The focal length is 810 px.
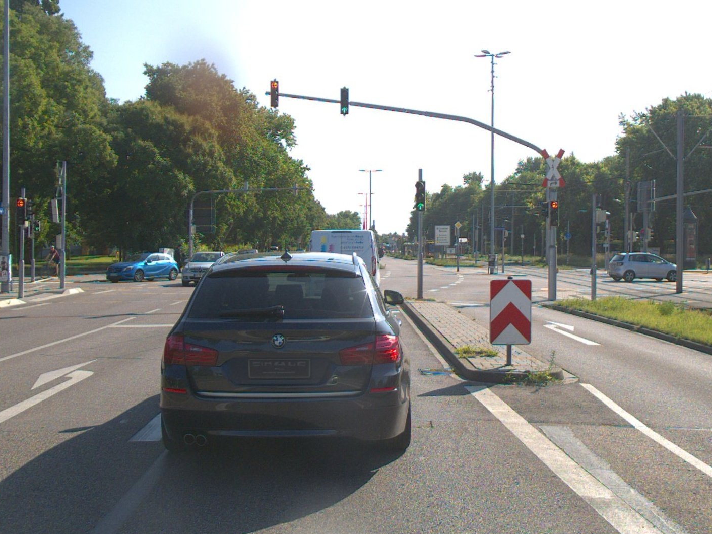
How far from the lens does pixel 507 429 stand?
7033 millimetres

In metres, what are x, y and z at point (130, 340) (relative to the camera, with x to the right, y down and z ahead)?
(-3.85, 1.20, 13.92)

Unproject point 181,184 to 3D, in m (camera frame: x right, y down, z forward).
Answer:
(-11.82, -5.35, 55.02)

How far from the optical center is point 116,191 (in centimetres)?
5683

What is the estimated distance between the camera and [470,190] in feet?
32.6

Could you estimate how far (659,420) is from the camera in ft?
24.9

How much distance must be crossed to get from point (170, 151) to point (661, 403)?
62.3 metres

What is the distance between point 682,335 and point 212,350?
37.8ft

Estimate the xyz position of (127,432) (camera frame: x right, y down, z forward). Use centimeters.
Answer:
(-193, 133, 689)

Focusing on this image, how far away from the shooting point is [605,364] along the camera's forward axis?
11.0 meters

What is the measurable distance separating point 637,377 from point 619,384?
0.67m

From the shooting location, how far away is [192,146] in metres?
57.9

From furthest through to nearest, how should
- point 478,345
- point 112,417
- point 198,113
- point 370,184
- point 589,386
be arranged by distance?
point 370,184 → point 198,113 → point 478,345 → point 589,386 → point 112,417

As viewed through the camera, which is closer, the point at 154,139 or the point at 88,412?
the point at 88,412

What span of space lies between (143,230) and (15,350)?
4795 centimetres

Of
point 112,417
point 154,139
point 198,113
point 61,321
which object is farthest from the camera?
point 198,113

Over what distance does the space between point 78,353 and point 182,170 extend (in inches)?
1806

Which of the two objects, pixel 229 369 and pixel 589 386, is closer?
pixel 229 369

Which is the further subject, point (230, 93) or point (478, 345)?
point (230, 93)

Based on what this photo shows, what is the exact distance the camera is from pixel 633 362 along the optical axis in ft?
36.8

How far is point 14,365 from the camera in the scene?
11.0 m

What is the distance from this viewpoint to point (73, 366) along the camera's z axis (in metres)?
10.8

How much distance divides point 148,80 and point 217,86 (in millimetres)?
5600
